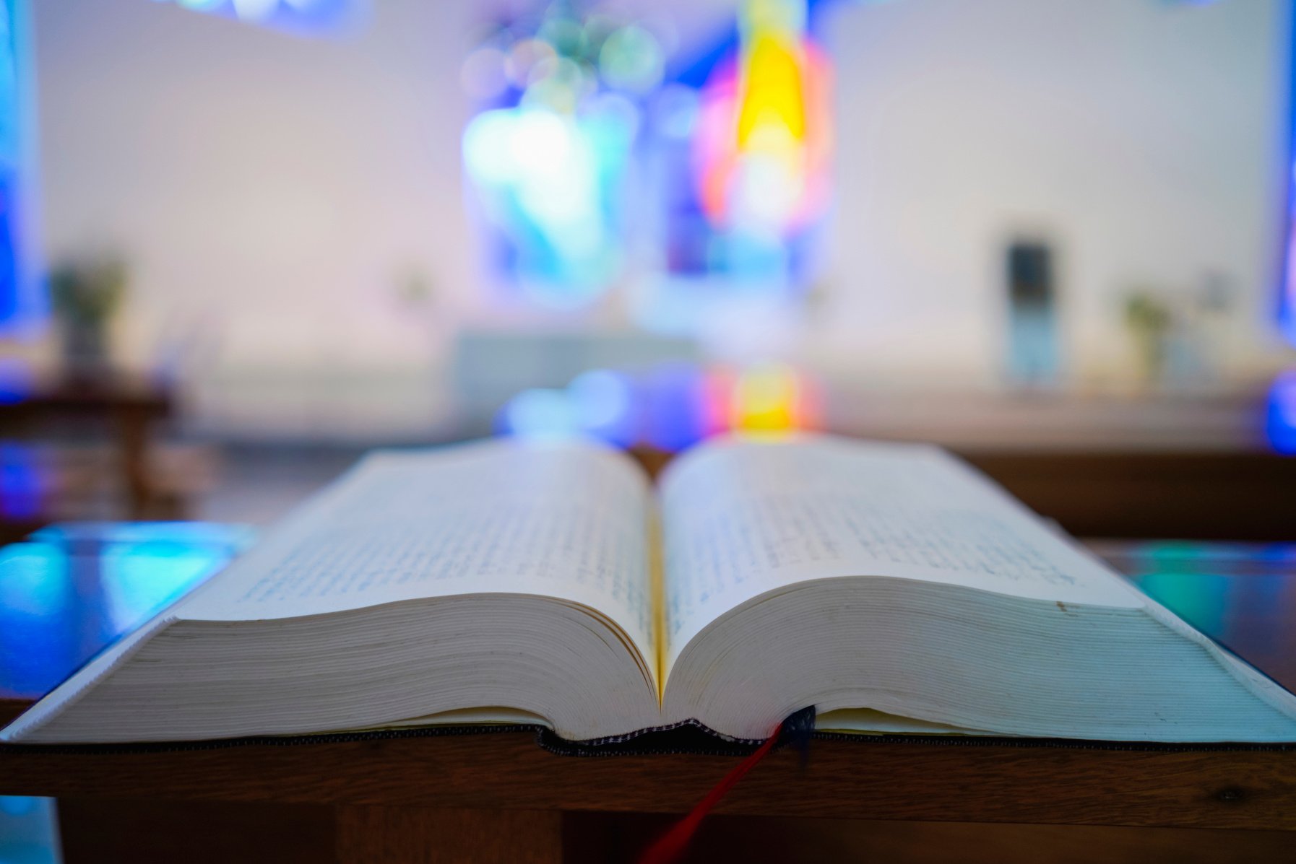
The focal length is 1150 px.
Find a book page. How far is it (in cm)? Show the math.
Pixel: (456, 535)
Endpoints: (176, 609), (647, 516)
Apparent size = sqrt((647 - 176)^2 + (609 - 516)^2) = 480 px
Real size: about 14.5 cm
Depth = focal length * real size / apparent size = 1150 * 14.5 / 480 = 34.7 cm
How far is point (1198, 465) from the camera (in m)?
0.48
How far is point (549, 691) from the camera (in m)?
0.32
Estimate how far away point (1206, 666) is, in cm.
31.9
